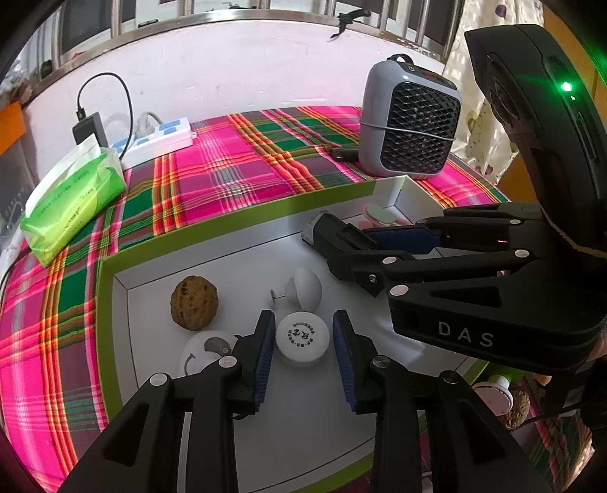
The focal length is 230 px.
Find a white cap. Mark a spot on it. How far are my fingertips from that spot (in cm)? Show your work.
Where the fingertips would meet: at (303, 318), depth ~ 13.1 cm
White cap: at (302, 334), depth ~ 10.7 cm
Ahead = object depth - fingertip depth = 10.7 - 13.1 = -2.4 cm
Right of the fingertips ~ 0.0 cm
Down from the fingertips ~ 0.2 cm
Total distance = sqrt(ahead**2 + right**2 + down**2) = sqrt((-2.4)**2 + 0.0**2 + 0.2**2) = 2.4 cm
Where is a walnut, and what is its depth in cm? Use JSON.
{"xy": [194, 302], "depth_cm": 10.8}
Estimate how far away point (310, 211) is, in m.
0.162
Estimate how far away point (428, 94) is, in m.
0.160
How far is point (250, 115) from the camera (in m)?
0.357
